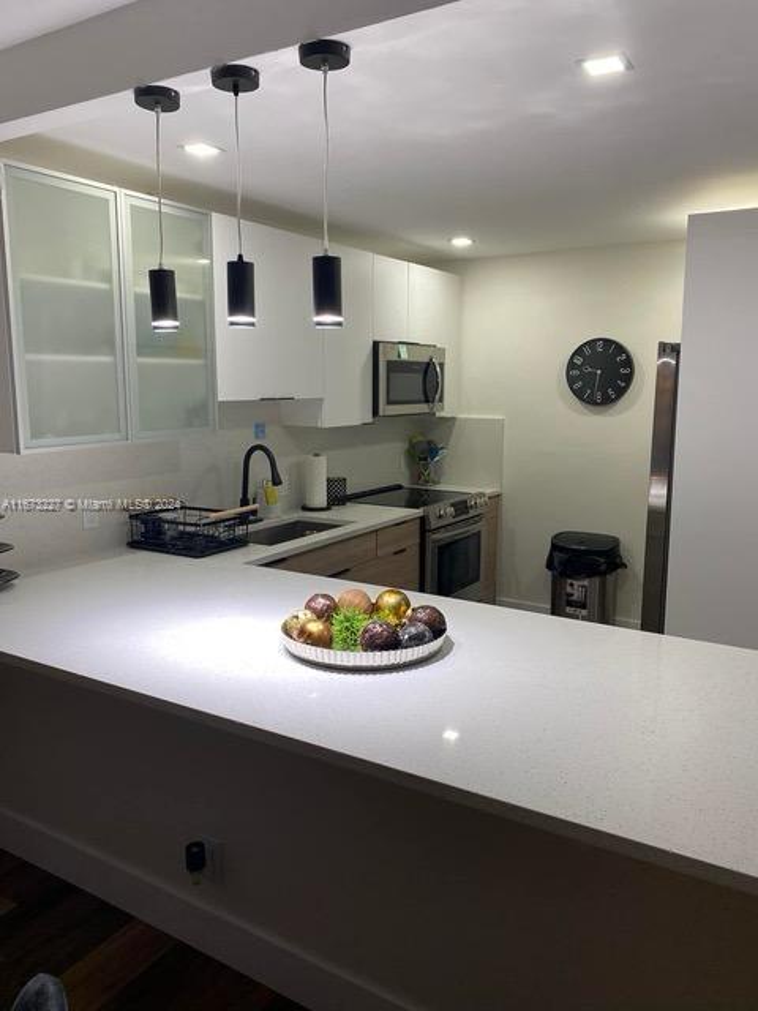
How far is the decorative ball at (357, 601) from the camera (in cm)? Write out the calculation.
Endpoints: (337, 597), (373, 603)
Physical span ≈ 9.7 cm
Apparent span = √((373 - 337)² + (603 - 597)²) = 36 px
Focal length ≈ 770 px
Distance = focal length · physical span / apparent span = 770 · 9.7 / 36 = 207.5 cm
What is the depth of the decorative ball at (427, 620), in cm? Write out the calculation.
Endpoints: (412, 608), (446, 631)
Physical span ≈ 10.2 cm
Apparent span = √((446 - 412)² + (631 - 608)²) = 41 px
Distance = focal length · physical span / apparent span = 770 · 10.2 / 41 = 191.6 cm
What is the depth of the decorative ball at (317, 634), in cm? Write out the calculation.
Endpoints: (299, 632), (331, 632)
Physical span ≈ 7.7 cm
Apparent span = 331 - 299 = 32 px
Distance = focal length · physical span / apparent span = 770 · 7.7 / 32 = 185.3 cm
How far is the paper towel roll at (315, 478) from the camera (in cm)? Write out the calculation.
Endpoints: (315, 454), (315, 510)
Physical span ≈ 29.6 cm
Apparent span = 510 - 454 = 56 px
Distance = focal length · physical span / apparent span = 770 · 29.6 / 56 = 407.0 cm
